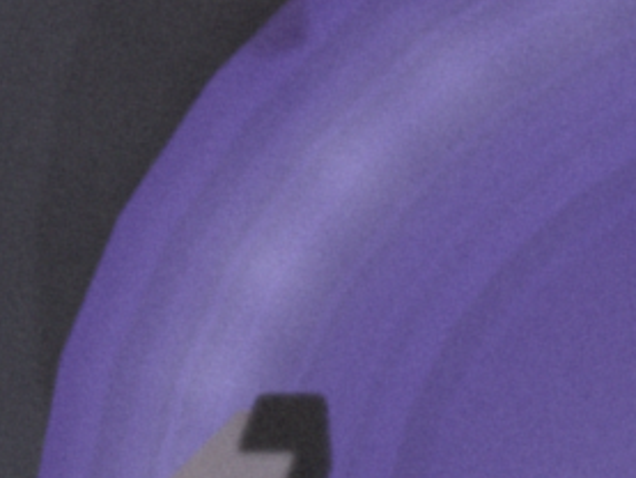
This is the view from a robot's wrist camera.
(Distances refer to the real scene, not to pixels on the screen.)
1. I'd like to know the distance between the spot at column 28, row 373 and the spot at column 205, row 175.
Approximately 4.9 centimeters.
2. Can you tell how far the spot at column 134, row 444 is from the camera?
16.7 centimeters, roughly.
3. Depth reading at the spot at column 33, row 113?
The depth is 17.4 centimeters.
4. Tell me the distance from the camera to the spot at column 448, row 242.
Somewhere near 16.1 centimeters.
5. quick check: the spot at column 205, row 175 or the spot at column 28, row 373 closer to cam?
The spot at column 205, row 175 is closer to the camera.
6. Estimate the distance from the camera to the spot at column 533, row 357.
Looks like 17.1 centimeters.
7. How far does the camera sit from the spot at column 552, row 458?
The spot at column 552, row 458 sits about 17.5 centimeters away.
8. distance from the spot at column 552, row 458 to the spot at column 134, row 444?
Approximately 5.0 centimeters.
